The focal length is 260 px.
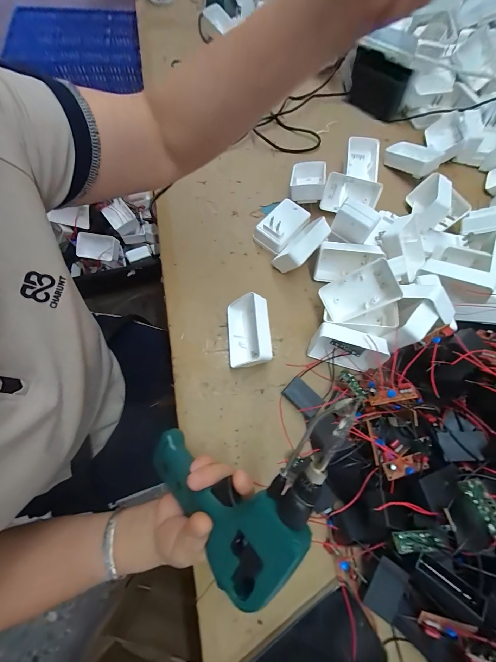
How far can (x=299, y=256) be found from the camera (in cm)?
35.6

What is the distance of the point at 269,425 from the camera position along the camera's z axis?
1.068 ft

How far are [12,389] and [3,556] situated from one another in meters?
0.178

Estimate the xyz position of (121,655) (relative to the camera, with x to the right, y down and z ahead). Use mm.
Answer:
(-386, 988, 782)

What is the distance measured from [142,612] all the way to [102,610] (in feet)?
1.436

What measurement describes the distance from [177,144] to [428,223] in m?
0.391

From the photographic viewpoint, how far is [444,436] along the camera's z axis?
0.281 metres

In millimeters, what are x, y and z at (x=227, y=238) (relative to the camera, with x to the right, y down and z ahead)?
(-33, -150, 416)

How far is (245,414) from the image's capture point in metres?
0.328

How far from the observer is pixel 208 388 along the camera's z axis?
33.5 cm

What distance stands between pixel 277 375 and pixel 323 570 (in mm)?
219

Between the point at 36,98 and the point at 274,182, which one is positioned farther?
the point at 274,182

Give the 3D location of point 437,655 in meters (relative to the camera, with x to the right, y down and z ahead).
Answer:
(0.174, 0.298, 0.235)

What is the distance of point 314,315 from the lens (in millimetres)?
386

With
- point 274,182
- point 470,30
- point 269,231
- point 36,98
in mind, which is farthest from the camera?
point 470,30

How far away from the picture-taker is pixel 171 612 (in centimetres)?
58.2

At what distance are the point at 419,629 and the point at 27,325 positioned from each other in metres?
0.444

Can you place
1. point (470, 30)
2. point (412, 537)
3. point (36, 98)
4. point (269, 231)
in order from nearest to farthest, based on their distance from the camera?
point (36, 98)
point (412, 537)
point (269, 231)
point (470, 30)

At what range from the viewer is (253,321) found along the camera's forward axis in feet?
1.168

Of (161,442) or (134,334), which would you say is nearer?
(161,442)

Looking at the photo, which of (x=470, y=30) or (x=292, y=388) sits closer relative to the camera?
(x=292, y=388)

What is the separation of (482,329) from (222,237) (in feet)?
1.278

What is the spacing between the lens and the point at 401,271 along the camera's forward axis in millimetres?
361
